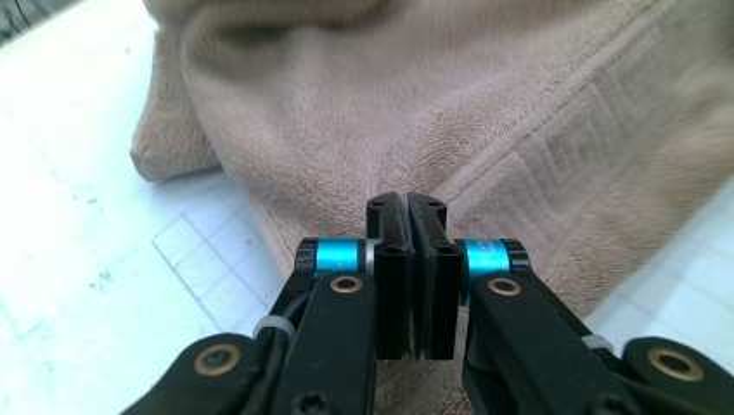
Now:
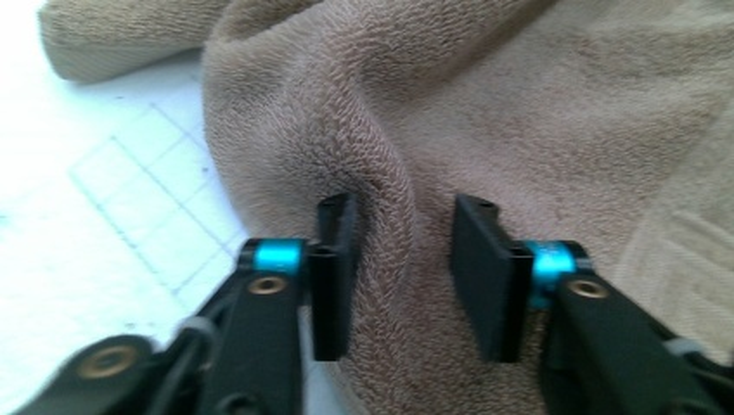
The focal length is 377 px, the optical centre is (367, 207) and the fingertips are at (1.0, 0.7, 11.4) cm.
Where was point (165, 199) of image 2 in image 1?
[220, 264]
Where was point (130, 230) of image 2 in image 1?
[195, 287]
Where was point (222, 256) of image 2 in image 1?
[261, 308]
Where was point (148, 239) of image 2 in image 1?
[208, 294]
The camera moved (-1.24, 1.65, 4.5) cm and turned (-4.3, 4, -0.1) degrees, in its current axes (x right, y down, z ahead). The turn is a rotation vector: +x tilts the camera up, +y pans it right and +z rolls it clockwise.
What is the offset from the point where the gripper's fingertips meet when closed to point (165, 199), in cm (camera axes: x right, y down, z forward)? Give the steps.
In image 1: (220, 264)
Lens distortion: small
With the camera's turn undone = (220, 264) rotated by (4.3, -4, 0.1) degrees = (190, 236)
Parallax in y = 236 - 199 = 37 px
Pixels from centre = 236 - 207 = 29 px
Depth = (focal length × move down - pixels from centre × move ahead) / parallax = (377 × 1.65 - 29 × 4.5) / 37 = (622.05 - 130.5) / 37 = 491.55 / 37 = 13.3 cm
Right of the camera = (x - centre x) × depth / focal length = (165 - 367) × 13.3 / 377 = -7.1 cm
Down from the camera = (y - centre y) × depth / focal length = (199 - 207) × 13.3 / 377 = -0.3 cm
Offset = (right, down, depth) - fingertips = (-7.1, -0.3, 13.3) - (1.0, 0.7, 11.4) = (-8.1, -1.0, 1.9) cm
Between the fingers? no
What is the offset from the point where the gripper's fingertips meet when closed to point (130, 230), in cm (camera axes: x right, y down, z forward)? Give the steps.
In image 1: (195, 287)
Lens distortion: small
With the camera's turn undone = (195, 287) rotated by (4.3, -4, 0.1) degrees = (165, 260)
Parallax in x = 165 - 130 = 35 px
Pixels from centre = 165 - 367 = -202 px
Depth = (focal length × move right - pixels from centre × move ahead) / parallax = (377 × (-1.24) - (-202) × 4.5) / 35 = (-467.48 - (-909)) / 35 = 441.52 / 35 = 12.6 cm
Right of the camera = (x - centre x) × depth / focal length = (130 - 367) × 12.6 / 377 = -7.9 cm
Down from the camera = (y - centre y) × depth / focal length = (230 - 207) × 12.6 / 377 = 0.8 cm
Offset = (right, down, depth) - fingertips = (-7.9, 0.8, 12.6) - (1.0, 0.7, 11.4) = (-8.9, 0.1, 1.2) cm
Between the fingers? no
